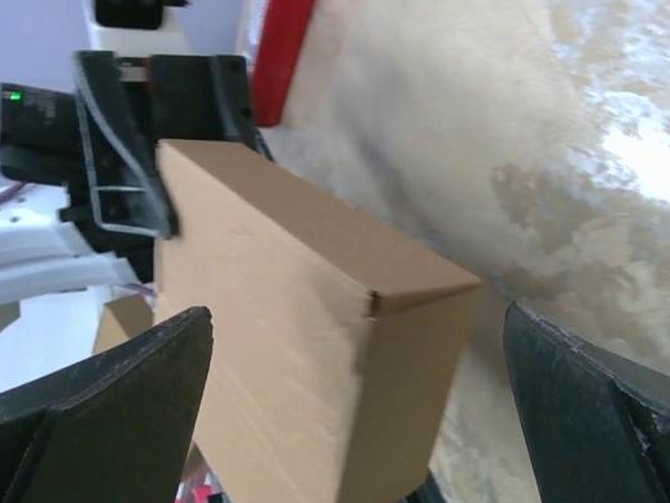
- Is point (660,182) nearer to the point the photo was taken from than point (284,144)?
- Yes
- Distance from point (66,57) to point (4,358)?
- Close to 1060mm.
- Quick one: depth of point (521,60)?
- Roughly 249mm.
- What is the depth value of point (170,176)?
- 260mm.
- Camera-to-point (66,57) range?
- Somewhere near 667mm.
